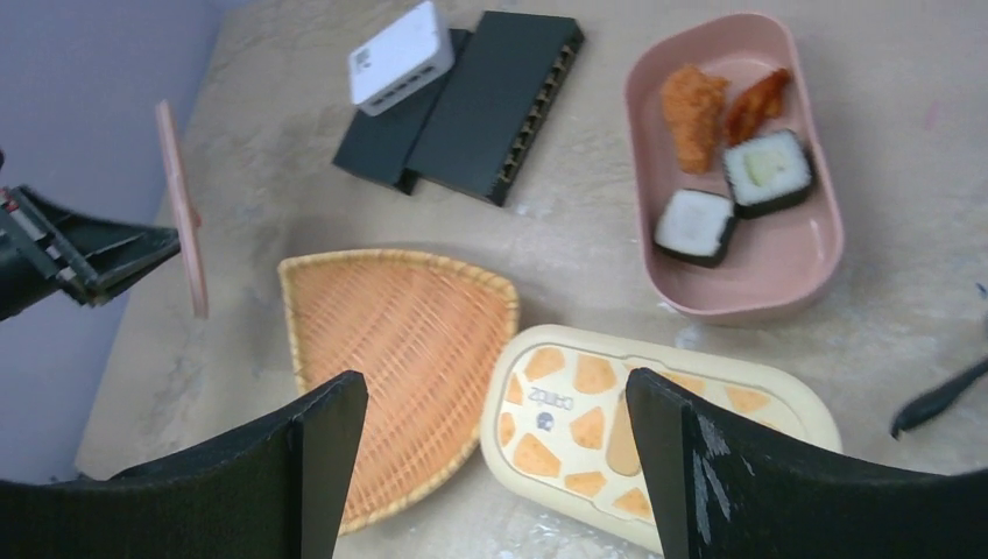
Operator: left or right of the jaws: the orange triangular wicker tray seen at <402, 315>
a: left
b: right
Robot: a: left
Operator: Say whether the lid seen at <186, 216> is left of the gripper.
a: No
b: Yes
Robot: b: Yes
